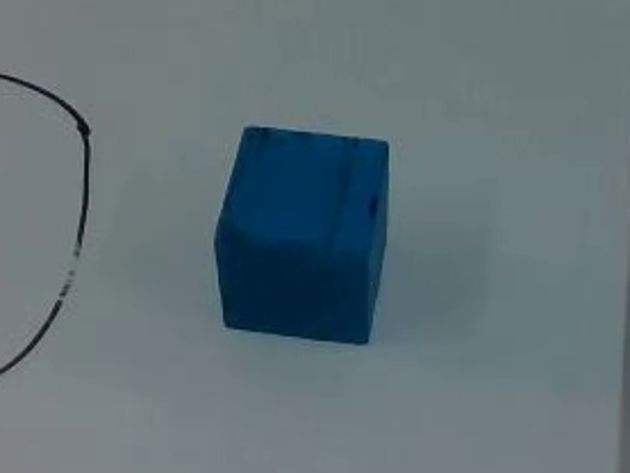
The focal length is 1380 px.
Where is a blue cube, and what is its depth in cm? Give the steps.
Location: (303, 219)
Edges: (288, 336), (313, 133)
Apparent size = √((313 − 288)² + (336 − 133)²) = 205 px
Real size ≈ 6.9 cm
Distance = focal length × real size / apparent size = 1380 × 6.9 / 205 = 46.4 cm
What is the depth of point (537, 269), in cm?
49.1
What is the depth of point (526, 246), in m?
0.498
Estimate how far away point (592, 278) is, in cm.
48.9
